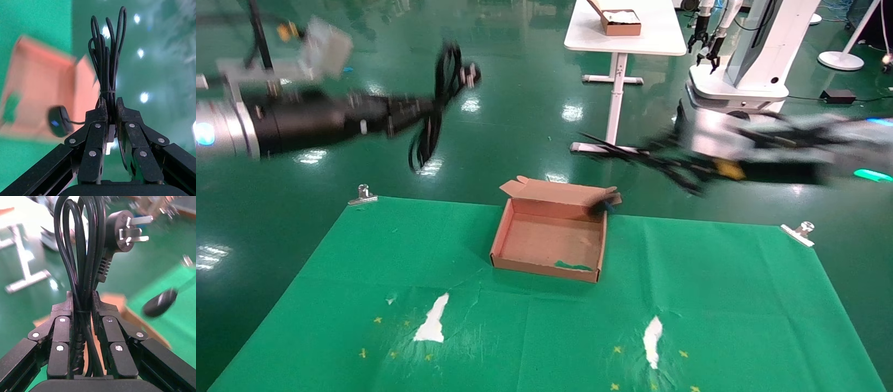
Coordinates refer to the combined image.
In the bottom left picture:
Need depth of the spot at <42, 306> from the camera. Answer in cm.
=> 61.1
How far would I have to move to get from the spot at <135, 338> to the spot at <186, 243> in a straight line in cm?
=> 231.2
Can you estimate how far the spot at <42, 306> is from the spot at <18, 280> in cm?
=> 18.5
The spot at <176, 313> and the spot at <157, 330>: distance in cm?
=> 10.2
does the spot at <135, 338> sit closer to the lens than the spot at <186, 243> does
Write 1 for yes and 0 for no.
=> 1
Depth of the spot at <157, 330> from the viewer in cm?
=> 58.9
